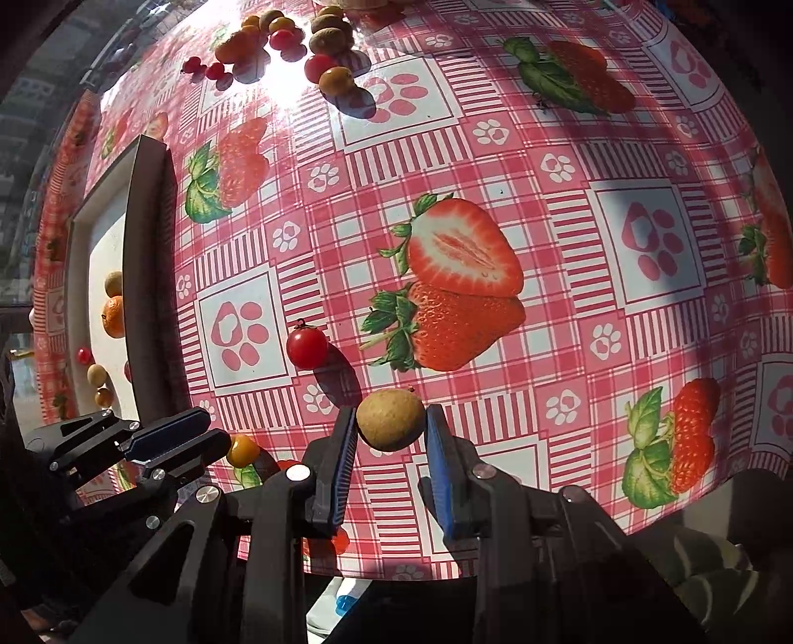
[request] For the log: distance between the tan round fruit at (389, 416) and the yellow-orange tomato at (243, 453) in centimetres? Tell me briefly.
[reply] Around 11.2 cm, point to point.
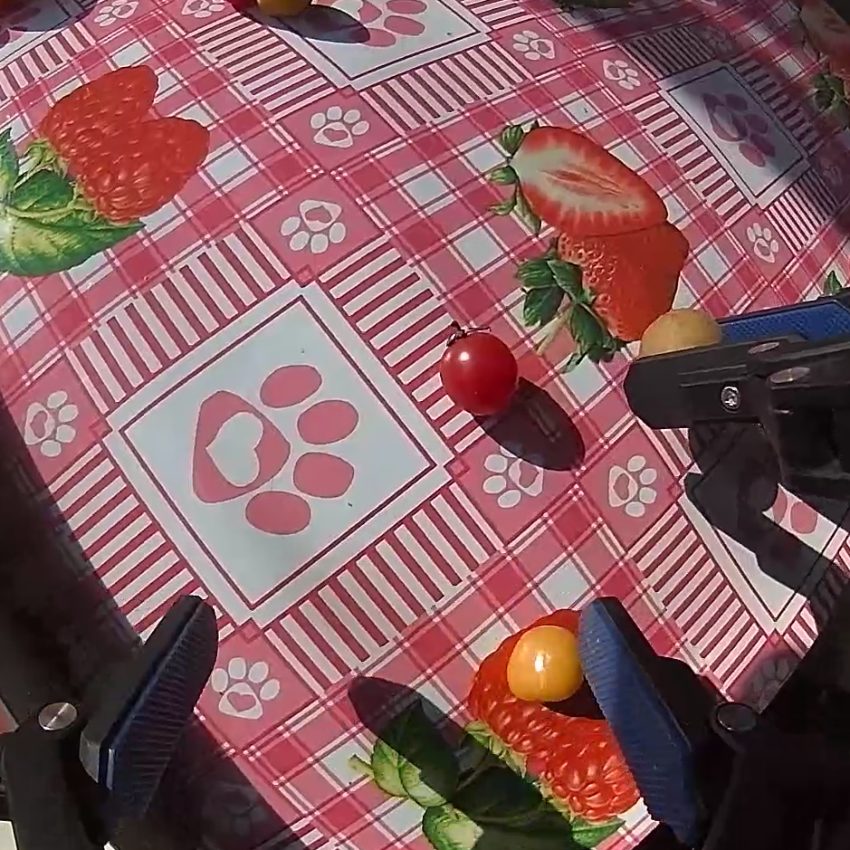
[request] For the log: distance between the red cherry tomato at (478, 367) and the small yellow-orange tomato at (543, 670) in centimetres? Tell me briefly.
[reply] Around 8.3 cm, point to point.
